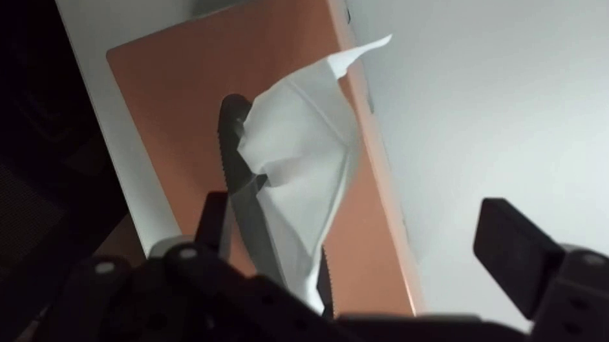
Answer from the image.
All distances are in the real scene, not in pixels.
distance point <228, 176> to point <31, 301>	30.0 centimetres
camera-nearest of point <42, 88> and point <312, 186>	point <312, 186>
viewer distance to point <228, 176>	24.7 centimetres
